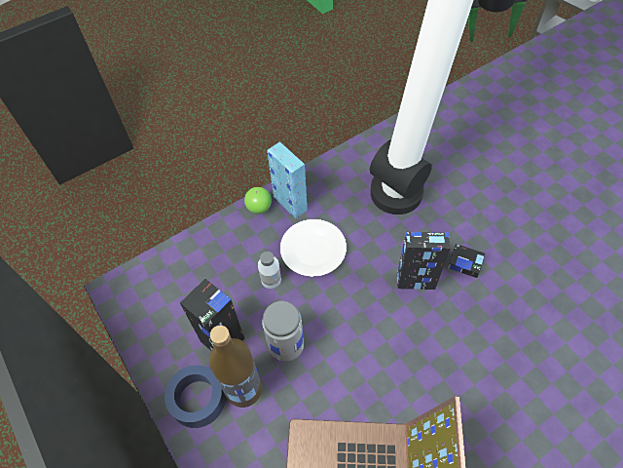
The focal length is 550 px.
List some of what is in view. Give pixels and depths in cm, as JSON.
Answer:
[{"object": "box", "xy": [210, 312], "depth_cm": 102.3}, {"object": "bottle", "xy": [234, 369], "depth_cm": 95.9}, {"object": "plate", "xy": [312, 248], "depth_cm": 131.9}, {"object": "jar", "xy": [283, 331], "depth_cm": 105.5}]

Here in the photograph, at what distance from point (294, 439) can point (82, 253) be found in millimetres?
1530

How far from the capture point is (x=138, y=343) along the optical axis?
3.960 feet

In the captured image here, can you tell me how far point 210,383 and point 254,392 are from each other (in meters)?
0.092

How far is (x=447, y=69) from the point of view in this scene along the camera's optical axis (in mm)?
1067

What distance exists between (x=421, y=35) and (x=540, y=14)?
5.998ft

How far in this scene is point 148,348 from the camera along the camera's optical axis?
3.938 feet

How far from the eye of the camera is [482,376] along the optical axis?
1.148 meters

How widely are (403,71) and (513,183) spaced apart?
154.1 centimetres

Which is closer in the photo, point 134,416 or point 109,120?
point 134,416

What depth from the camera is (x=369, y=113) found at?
2.640 meters

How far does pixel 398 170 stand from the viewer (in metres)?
1.266

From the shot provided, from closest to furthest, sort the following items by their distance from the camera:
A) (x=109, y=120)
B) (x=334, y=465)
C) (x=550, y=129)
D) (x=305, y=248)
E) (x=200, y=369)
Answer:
(x=334, y=465) → (x=200, y=369) → (x=305, y=248) → (x=550, y=129) → (x=109, y=120)

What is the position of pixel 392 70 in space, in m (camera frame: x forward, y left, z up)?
(2.792, -0.410, 0.823)

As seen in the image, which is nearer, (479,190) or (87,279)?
(479,190)

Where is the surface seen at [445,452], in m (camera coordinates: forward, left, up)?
(0.913, -0.221, -0.361)

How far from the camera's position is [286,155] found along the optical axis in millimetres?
1242

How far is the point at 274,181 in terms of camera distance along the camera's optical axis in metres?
1.332
